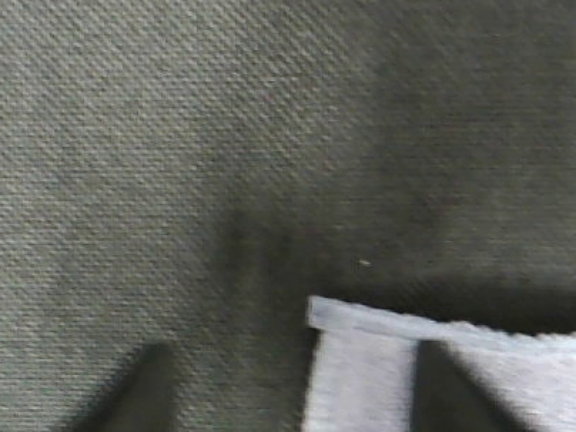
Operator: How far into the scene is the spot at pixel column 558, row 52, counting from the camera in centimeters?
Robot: 14.7
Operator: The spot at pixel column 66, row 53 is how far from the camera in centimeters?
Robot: 15.2
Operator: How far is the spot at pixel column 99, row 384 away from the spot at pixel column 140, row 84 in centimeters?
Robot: 6.8
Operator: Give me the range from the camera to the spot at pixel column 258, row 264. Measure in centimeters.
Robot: 15.5
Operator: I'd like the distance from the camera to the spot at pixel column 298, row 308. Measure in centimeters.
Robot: 15.6
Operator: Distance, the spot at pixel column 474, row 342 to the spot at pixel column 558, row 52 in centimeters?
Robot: 6.4
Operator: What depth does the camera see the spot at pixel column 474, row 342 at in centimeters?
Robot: 15.4
